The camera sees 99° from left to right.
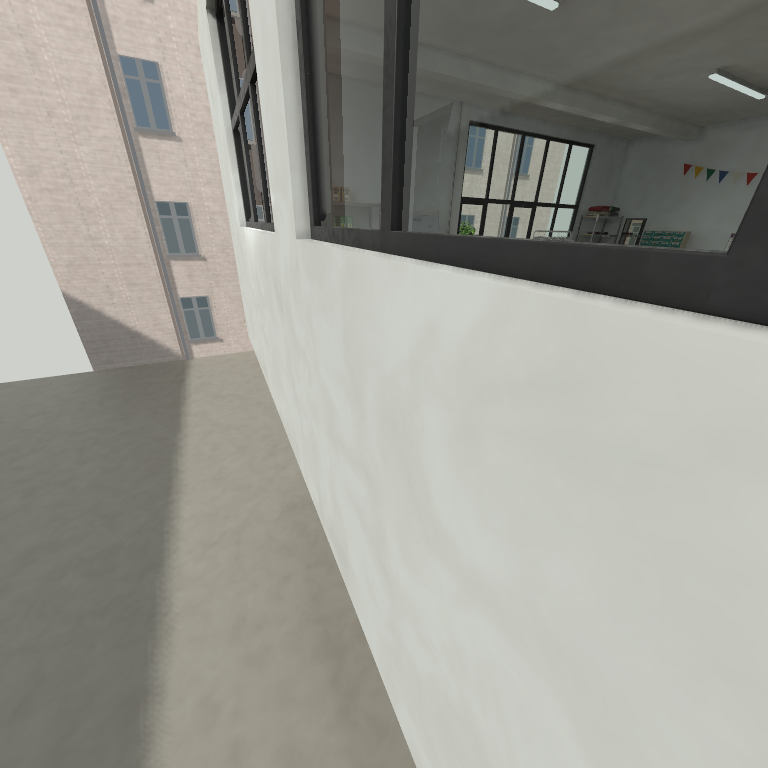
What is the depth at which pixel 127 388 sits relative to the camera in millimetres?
11067

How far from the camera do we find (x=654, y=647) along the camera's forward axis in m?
0.32

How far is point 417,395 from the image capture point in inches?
25.31

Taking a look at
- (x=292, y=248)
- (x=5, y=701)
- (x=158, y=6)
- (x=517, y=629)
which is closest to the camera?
(x=517, y=629)

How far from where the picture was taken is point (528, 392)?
396 mm

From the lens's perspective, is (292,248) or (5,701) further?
(5,701)

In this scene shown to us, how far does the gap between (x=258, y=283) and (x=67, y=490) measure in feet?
25.38

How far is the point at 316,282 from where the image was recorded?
1.14m

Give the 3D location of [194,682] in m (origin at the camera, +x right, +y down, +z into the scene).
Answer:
(-2.400, 3.780, 4.101)

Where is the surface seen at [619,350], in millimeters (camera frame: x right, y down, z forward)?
(215, -31, 295)

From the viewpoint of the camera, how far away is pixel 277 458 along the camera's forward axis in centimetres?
800.1

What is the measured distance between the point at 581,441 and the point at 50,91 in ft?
50.73

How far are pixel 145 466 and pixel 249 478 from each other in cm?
258.4

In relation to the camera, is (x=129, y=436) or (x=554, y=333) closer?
(x=554, y=333)

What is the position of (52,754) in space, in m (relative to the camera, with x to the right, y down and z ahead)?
(-3.608, 4.033, 3.525)

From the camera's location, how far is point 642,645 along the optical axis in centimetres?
32.5

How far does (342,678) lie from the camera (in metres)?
4.17

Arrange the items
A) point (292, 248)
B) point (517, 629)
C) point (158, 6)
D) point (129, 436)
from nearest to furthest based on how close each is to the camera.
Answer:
point (517, 629) < point (292, 248) < point (129, 436) < point (158, 6)

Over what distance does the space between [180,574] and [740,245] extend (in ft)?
23.11

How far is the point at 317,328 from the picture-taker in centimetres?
124.4

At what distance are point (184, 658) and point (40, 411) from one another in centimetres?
967.9

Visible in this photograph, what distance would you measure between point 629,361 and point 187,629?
20.861 feet

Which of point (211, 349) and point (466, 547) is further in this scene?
point (211, 349)
